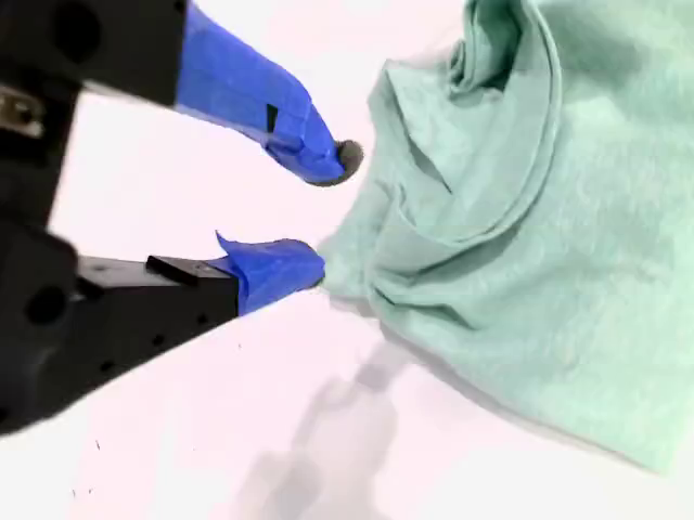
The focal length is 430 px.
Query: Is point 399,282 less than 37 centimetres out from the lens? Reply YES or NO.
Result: YES
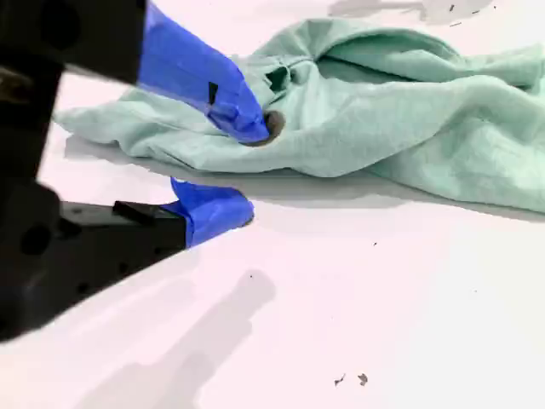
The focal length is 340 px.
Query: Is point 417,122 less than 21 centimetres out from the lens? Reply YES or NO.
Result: YES
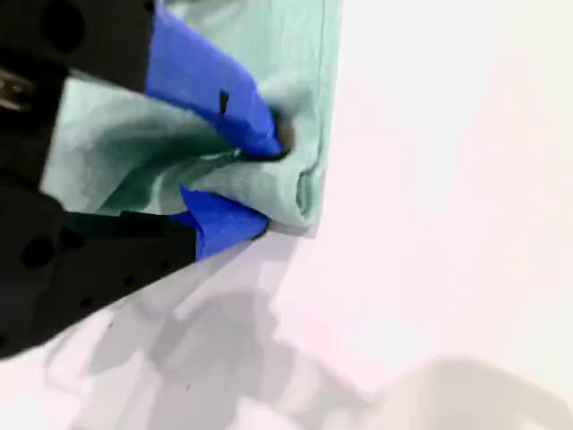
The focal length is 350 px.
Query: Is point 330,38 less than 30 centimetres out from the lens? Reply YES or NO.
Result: YES
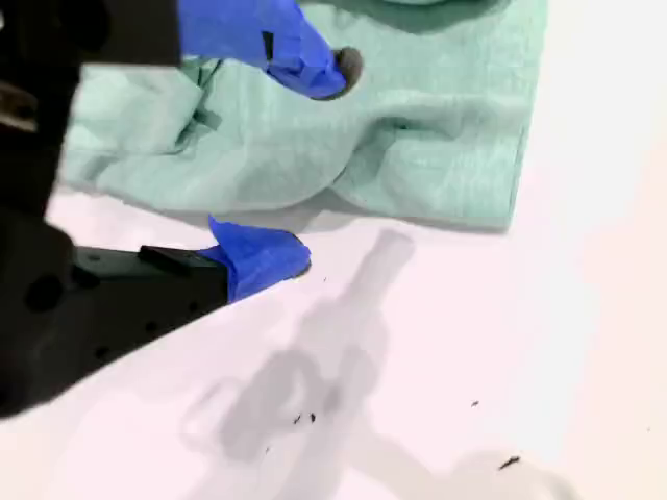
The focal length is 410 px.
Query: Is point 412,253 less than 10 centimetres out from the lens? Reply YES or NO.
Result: NO
